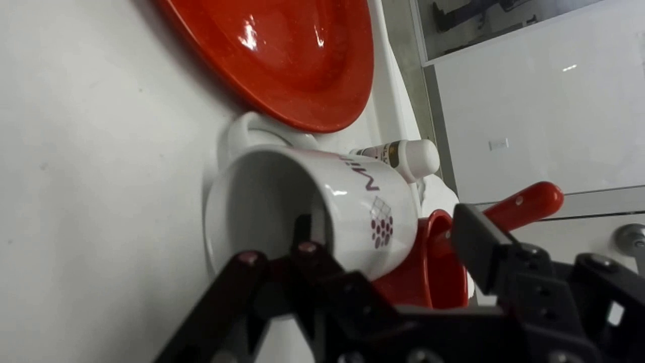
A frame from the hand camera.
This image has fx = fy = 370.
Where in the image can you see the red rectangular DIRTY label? No red rectangular DIRTY label in view.
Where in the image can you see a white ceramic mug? (365,217)
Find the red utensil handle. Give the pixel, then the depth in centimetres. (529,204), 17.8 centimetres
